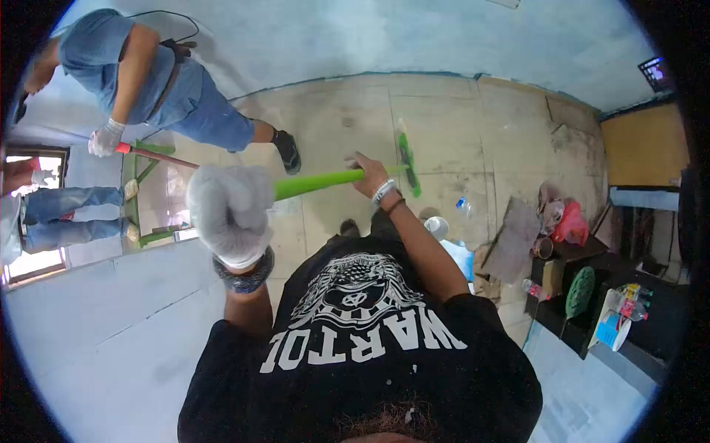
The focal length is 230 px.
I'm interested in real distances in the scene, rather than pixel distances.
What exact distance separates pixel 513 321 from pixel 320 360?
1796 millimetres

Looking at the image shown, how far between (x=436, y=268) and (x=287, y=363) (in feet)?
0.947

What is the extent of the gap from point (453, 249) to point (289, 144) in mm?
1178

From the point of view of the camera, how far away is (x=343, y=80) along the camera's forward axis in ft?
4.114

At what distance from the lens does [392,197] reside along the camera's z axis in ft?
1.516

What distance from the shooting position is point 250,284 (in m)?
0.245

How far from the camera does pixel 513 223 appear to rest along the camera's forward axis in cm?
124.5

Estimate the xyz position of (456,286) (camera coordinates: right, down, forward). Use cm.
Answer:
(17.8, 10.6, 33.2)

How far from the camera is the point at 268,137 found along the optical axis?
1.094 meters

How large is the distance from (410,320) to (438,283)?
0.149 m

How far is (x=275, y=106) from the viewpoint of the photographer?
1.289 metres

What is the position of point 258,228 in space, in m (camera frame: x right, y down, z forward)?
(-0.082, 0.006, 0.200)

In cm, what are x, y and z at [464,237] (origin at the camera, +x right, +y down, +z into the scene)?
(74.2, 9.9, 131.2)

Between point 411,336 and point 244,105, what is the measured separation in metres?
1.569

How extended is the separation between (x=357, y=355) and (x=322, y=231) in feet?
3.820

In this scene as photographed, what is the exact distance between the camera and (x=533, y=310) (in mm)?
1203

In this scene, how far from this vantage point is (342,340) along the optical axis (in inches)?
8.62

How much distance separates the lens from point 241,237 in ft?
0.586
